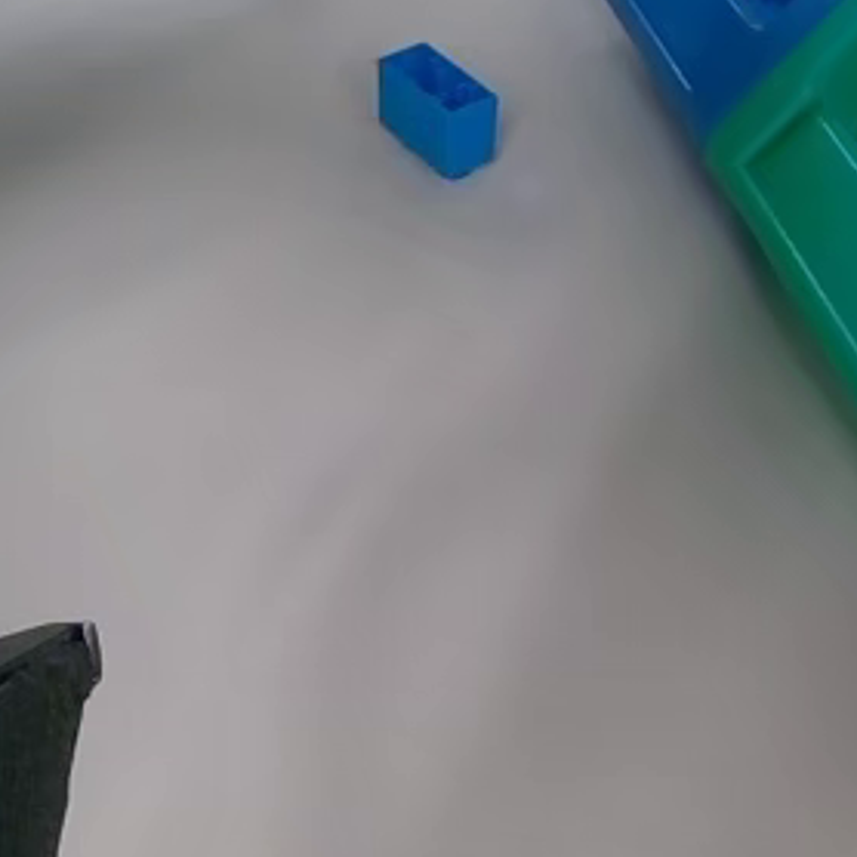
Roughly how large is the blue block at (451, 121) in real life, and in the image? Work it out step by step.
True span ≈ 3.9 cm
Opposite edges: (379, 61), (495, 158)
Apparent span = √((495 - 379)² + (158 - 61)²) = 151 px
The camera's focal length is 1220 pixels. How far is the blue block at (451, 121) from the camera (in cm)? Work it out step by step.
Depth = focal length × true span / apparent span = 1220 × 3.9 / 151 = 31.5 cm
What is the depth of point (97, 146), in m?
0.34
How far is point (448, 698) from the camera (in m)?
0.23
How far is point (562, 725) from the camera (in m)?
0.23
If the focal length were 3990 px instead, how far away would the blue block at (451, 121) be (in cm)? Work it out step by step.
Depth = focal length × true span / apparent span = 3990 × 3.9 / 151 = 103.1 cm
